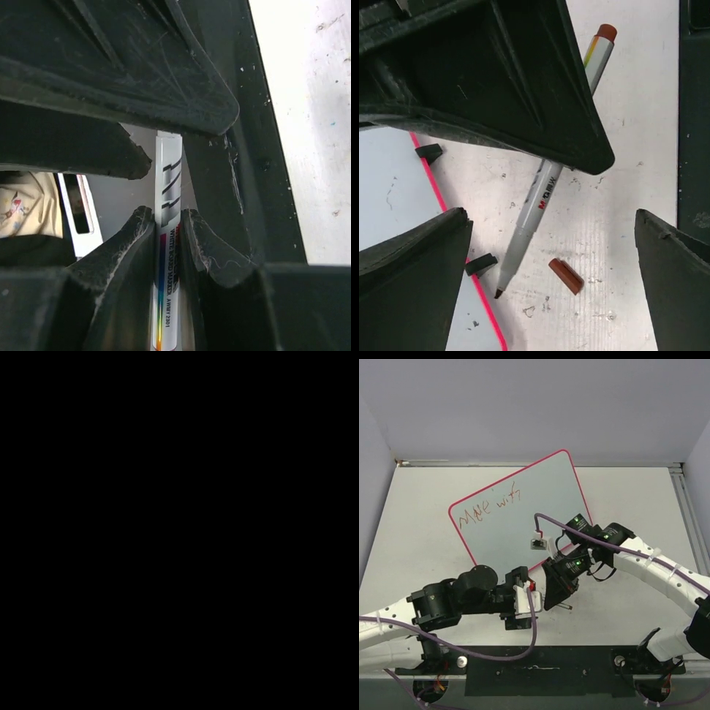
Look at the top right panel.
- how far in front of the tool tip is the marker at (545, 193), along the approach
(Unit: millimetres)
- 6mm more.
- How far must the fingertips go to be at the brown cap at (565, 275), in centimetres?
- The fingertips are 19.4cm from the brown cap at (565, 275).
